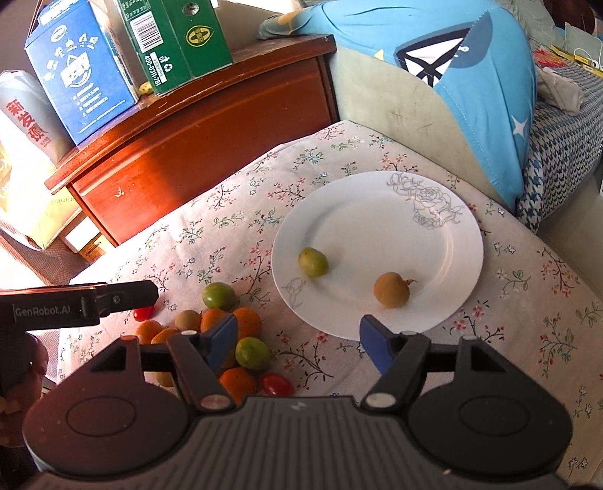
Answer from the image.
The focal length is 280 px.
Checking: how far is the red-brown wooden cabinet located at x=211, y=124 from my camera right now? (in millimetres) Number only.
367
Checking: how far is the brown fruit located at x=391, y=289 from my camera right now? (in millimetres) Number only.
203
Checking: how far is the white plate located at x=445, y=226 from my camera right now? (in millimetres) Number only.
246
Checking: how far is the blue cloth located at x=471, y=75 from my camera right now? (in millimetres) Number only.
186
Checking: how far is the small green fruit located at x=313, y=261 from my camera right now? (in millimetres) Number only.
246
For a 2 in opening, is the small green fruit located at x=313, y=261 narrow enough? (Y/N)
Y.
